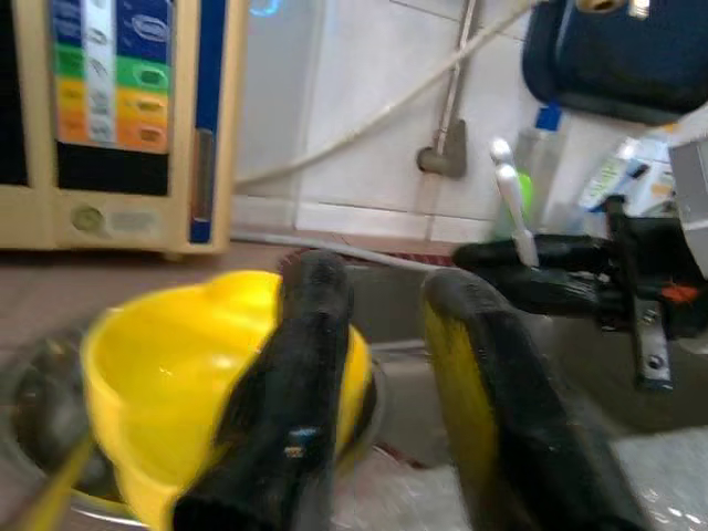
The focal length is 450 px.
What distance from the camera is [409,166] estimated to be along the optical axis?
572 mm

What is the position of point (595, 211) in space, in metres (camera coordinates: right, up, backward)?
(0.328, 0.072, -0.610)

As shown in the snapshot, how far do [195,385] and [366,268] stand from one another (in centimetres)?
31.1

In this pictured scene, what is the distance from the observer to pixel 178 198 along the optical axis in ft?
1.083

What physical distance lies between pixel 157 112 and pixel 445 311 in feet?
0.954

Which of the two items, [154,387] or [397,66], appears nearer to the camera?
[154,387]

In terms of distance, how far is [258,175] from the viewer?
502 millimetres

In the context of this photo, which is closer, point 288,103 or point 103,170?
point 103,170

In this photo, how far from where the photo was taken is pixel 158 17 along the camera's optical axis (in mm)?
285

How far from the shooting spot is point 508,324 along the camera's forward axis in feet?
0.234

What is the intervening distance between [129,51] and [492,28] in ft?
1.103

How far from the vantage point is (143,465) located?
0.131 m

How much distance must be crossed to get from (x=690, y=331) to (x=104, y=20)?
0.374m

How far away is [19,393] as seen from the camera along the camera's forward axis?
0.175 meters

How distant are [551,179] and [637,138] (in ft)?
0.539

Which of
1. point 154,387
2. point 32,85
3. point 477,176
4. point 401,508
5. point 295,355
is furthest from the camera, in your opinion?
point 477,176

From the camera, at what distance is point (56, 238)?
306 mm

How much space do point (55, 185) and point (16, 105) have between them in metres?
0.051

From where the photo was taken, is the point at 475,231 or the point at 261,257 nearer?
the point at 261,257

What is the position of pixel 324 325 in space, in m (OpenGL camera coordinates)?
(-0.006, -0.011, -0.077)

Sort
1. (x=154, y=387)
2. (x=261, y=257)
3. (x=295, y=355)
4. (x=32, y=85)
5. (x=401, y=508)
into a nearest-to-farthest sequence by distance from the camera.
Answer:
(x=295, y=355) → (x=401, y=508) → (x=154, y=387) → (x=32, y=85) → (x=261, y=257)

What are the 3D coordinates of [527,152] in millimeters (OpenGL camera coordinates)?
(217, 144, -569)

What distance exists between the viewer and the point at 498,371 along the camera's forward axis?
6.4 cm
